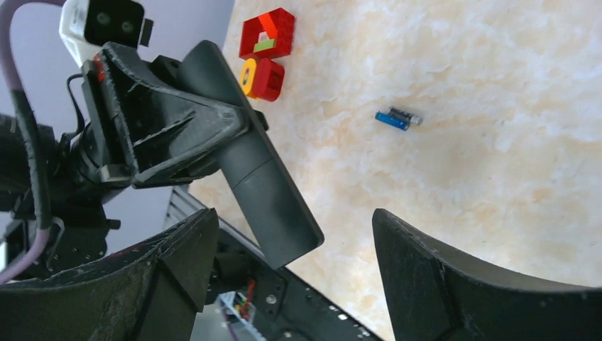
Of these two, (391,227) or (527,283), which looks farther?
(391,227)

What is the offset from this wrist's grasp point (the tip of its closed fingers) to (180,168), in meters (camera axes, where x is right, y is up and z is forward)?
(-0.074, 0.023, 0.049)

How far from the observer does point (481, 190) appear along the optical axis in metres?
0.30

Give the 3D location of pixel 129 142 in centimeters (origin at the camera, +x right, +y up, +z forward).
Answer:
(-11.0, 1.9, 19.5)

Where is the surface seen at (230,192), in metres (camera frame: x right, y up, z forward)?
(-0.132, -0.038, 0.573)

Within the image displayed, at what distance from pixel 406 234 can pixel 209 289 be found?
0.39 metres

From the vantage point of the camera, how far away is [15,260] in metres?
0.26

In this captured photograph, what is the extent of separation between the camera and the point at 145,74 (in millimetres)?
205

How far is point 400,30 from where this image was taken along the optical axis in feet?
1.22

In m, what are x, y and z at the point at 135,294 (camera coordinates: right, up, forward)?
(-0.040, -0.030, 0.074)

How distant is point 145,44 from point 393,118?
0.26 m

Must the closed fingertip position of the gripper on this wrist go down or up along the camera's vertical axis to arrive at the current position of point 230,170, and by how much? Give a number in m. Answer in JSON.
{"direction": "up", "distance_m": 0.022}

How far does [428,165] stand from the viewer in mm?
335

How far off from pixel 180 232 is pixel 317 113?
1.190 feet

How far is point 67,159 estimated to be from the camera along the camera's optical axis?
247mm

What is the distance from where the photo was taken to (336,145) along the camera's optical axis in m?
0.42

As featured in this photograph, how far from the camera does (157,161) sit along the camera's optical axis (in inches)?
7.83

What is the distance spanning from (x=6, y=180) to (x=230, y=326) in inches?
16.26

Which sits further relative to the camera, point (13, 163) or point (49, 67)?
point (49, 67)

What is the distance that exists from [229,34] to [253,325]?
548 mm

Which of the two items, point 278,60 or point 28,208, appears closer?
point 28,208

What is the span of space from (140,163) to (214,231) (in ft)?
0.29

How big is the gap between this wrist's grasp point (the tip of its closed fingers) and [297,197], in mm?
25

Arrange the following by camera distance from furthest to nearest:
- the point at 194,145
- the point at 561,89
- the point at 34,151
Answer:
the point at 561,89
the point at 34,151
the point at 194,145

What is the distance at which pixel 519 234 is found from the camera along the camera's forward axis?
0.903 feet

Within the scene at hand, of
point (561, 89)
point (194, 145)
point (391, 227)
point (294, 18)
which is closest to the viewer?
point (391, 227)

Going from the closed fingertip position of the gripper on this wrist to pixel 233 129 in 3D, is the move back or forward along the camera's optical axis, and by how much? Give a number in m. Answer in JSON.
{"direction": "forward", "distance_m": 0.024}
